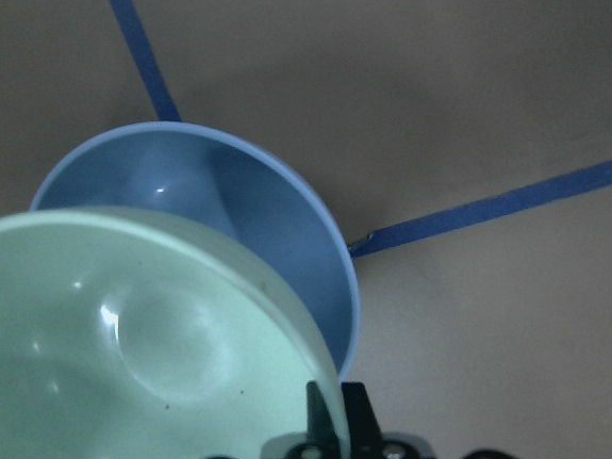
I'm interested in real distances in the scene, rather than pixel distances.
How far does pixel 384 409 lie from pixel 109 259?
0.523 feet

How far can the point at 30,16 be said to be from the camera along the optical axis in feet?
0.731

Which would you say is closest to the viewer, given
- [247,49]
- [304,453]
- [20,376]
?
[304,453]

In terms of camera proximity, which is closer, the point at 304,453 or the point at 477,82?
the point at 304,453

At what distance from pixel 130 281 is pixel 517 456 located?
8.08 inches

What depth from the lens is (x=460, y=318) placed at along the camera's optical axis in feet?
0.753

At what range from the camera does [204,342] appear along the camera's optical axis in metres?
0.180

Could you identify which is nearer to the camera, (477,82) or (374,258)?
(477,82)

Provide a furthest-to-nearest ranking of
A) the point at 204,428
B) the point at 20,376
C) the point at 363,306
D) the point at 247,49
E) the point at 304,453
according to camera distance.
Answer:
1. the point at 363,306
2. the point at 247,49
3. the point at 204,428
4. the point at 20,376
5. the point at 304,453

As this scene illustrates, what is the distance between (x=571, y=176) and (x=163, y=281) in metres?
0.166

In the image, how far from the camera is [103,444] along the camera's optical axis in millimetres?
181

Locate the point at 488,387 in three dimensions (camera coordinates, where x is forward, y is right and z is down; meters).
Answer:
(0.237, 0.087, 0.076)

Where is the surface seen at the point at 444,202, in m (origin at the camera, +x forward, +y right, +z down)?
(0.215, 0.060, -0.012)

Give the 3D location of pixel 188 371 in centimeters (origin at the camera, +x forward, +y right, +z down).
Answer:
(18.4, -4.4, 5.3)

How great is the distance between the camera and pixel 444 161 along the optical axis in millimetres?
210

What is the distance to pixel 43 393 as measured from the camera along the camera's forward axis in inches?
6.70

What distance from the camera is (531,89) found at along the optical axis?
19.7 cm

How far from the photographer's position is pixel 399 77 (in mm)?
204

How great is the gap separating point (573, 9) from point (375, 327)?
6.10 inches

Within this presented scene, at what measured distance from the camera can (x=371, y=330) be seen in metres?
0.239

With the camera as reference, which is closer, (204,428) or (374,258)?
(204,428)

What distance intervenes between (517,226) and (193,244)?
14.7cm

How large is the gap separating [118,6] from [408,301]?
7.25 inches
